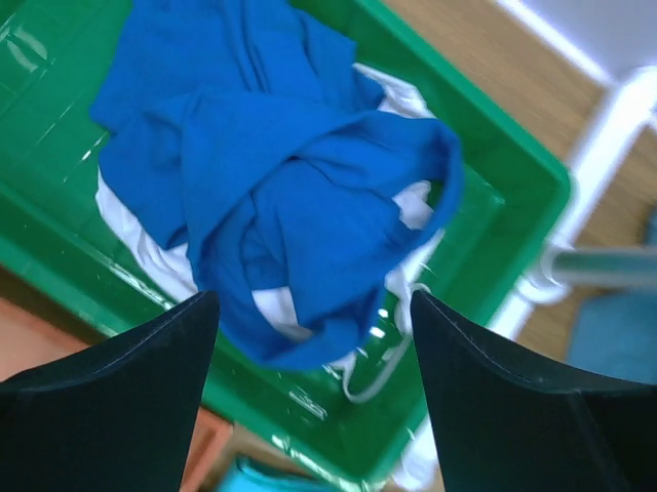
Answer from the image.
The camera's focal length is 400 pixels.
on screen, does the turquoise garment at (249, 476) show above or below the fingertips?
below
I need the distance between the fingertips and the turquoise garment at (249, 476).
180 mm
